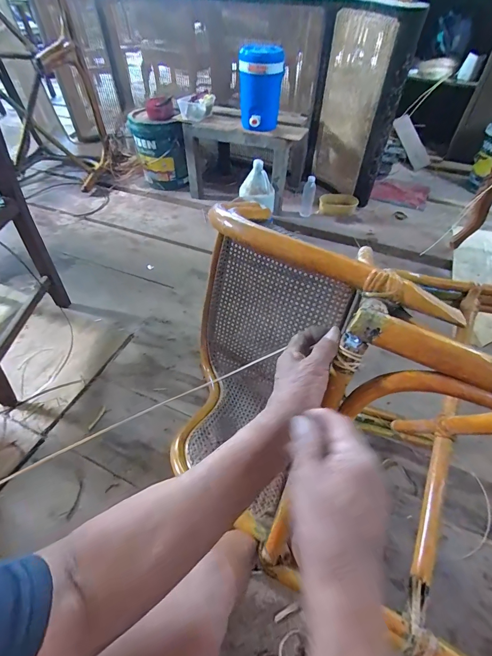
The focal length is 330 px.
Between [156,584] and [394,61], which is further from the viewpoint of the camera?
[394,61]

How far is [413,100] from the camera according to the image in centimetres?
196.5

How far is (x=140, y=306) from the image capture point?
1.25m

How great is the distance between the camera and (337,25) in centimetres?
143.3

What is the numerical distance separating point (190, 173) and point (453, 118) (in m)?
1.74

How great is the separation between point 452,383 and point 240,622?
682 mm

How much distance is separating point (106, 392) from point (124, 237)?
837mm

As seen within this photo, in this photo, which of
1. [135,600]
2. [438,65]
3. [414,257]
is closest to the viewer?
[135,600]

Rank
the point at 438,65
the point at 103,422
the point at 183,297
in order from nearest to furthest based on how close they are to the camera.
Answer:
the point at 103,422, the point at 183,297, the point at 438,65

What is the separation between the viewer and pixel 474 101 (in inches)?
79.30

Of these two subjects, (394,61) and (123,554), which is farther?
(394,61)

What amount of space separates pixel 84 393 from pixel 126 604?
84.3 cm

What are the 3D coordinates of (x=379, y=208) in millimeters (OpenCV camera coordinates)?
(692, -620, 1714)

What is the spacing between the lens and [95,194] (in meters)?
1.75

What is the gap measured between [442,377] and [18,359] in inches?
47.32

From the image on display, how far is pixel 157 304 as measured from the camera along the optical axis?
1.25 m

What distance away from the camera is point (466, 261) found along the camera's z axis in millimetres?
1401

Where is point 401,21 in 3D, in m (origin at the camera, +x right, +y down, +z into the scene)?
(0.571, -1.129, 1.220)

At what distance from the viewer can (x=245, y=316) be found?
95.3cm

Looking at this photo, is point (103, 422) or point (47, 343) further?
point (47, 343)

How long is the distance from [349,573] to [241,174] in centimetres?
198.3

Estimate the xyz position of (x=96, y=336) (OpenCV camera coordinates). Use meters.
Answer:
(-0.523, 0.031, 1.158)

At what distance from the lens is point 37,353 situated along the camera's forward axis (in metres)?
1.09
